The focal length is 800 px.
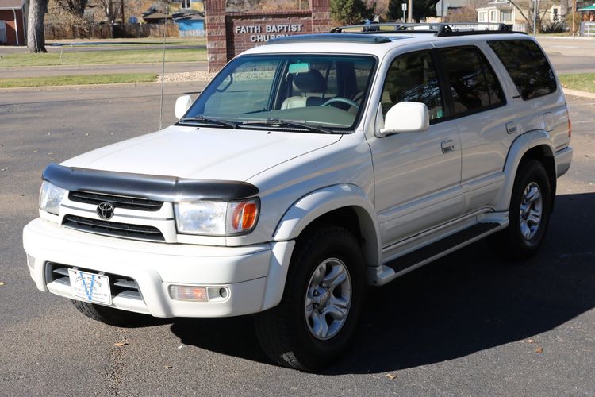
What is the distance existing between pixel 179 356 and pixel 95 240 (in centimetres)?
97

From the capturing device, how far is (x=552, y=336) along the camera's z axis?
17.1 ft

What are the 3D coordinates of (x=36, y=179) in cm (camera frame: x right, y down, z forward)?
(-342, -24, 1055)

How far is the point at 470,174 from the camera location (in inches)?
236

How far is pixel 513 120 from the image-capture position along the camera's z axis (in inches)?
257

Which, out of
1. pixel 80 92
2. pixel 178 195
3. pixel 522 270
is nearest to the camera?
pixel 178 195

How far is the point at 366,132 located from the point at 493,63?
1.93m

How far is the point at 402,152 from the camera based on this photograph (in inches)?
208

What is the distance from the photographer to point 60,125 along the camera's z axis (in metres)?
15.8

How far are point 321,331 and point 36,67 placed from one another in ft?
102

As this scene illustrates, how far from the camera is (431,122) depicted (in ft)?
18.6

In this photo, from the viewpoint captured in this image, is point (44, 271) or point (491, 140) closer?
point (44, 271)

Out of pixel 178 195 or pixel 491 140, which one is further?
pixel 491 140

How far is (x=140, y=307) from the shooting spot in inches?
171

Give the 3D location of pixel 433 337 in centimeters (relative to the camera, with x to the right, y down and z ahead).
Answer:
(88, 90, 521)

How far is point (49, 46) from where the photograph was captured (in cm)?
5684

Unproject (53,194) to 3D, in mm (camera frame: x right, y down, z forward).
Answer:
(-1460, -26, 4809)

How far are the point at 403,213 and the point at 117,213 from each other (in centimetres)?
191

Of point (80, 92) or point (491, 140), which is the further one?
point (80, 92)

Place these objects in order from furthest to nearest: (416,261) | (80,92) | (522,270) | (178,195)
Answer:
(80,92) > (522,270) > (416,261) > (178,195)

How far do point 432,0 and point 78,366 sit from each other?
68.0 metres

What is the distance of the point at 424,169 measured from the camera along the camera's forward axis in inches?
216

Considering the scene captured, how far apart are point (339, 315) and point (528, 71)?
130 inches
